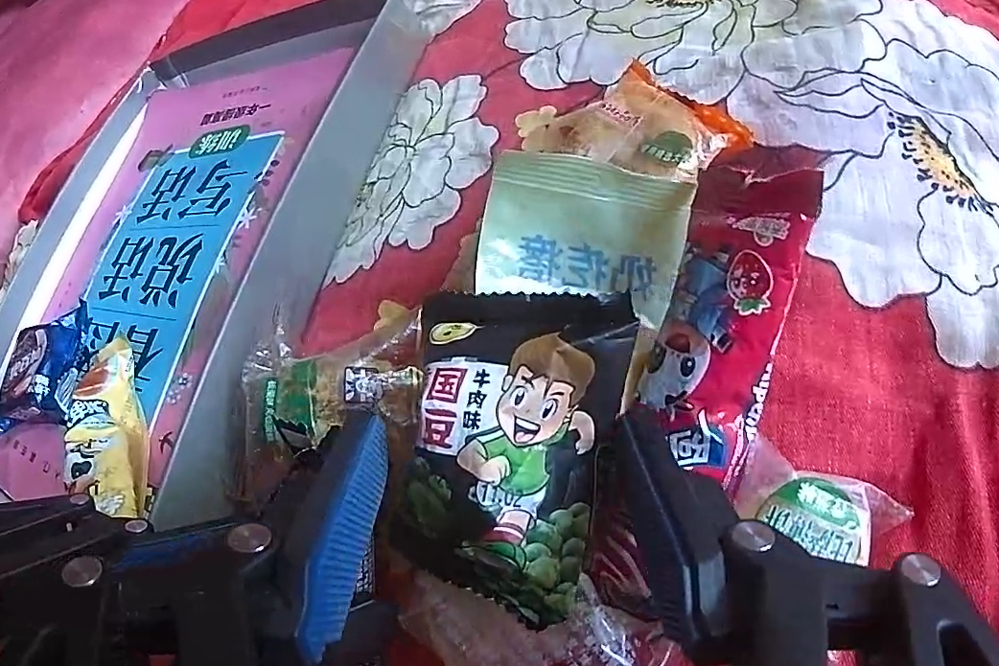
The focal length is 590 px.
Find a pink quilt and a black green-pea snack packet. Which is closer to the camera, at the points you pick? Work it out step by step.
Pink quilt: pixel (55, 6), depth ~ 47.7 cm
Black green-pea snack packet: pixel (522, 373), depth ~ 10.9 cm
Compare the depths: 10.9 < 47.7
Closer to the camera: black green-pea snack packet
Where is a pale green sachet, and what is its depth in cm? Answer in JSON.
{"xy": [566, 221], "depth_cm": 13.9}
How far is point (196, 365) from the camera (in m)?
0.213
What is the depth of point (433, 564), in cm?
11.2
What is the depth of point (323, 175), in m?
0.222
